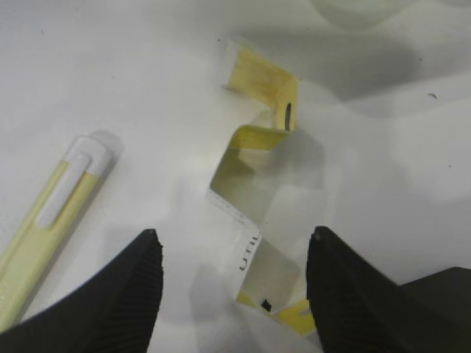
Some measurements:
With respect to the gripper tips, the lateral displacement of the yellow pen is 7.0 centimeters to the left.
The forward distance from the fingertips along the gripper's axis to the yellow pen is 1.4 centimeters.
